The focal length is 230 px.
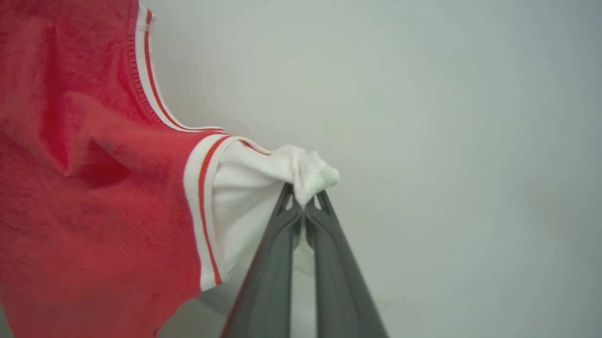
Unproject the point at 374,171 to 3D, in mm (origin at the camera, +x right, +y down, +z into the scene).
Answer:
(123, 8, 378)

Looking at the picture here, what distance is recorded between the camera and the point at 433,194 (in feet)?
1.204

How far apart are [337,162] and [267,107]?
0.145 metres

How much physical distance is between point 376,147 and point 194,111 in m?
0.304

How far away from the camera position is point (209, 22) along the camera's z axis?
32.3 cm

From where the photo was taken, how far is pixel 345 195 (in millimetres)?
411

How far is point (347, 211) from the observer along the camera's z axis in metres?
0.423

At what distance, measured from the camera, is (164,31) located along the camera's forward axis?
33.6 centimetres

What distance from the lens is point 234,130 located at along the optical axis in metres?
0.393

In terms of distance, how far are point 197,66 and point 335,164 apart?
0.267 metres

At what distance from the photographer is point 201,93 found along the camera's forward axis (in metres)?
0.371

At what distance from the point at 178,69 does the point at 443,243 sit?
1.684ft

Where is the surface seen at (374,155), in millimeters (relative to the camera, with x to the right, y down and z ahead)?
(118, -18, 363)

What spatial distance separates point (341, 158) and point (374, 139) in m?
0.063

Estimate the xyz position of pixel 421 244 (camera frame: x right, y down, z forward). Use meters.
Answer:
(0.206, 0.132, 0.382)

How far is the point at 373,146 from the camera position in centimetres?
35.4

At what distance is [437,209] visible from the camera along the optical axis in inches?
14.67

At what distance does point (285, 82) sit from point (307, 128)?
7.8 cm
